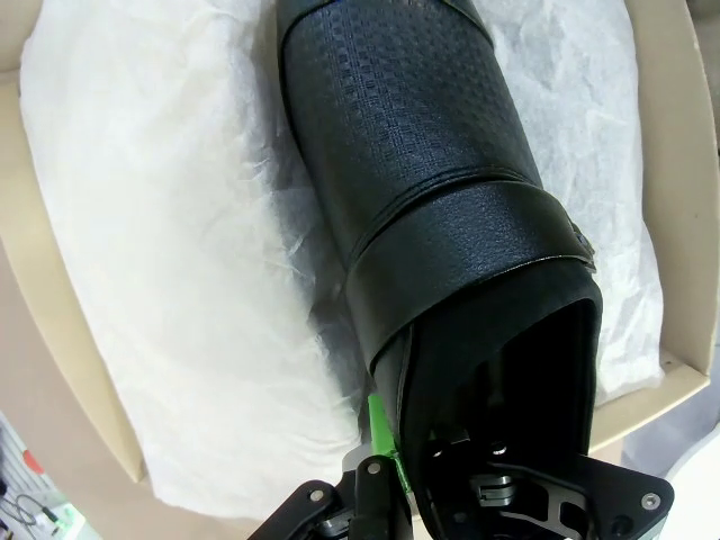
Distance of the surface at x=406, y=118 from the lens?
Close to 100 mm.
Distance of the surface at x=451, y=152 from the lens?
Close to 98 mm.
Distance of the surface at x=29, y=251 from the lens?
Close to 207 mm.
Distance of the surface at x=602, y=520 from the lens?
Close to 68 mm.
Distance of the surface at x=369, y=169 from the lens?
Close to 103 mm.
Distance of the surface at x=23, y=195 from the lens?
Close to 197 mm.
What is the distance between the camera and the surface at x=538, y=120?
159 mm or so.
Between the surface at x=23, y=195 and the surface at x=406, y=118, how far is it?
Approximately 262 mm.
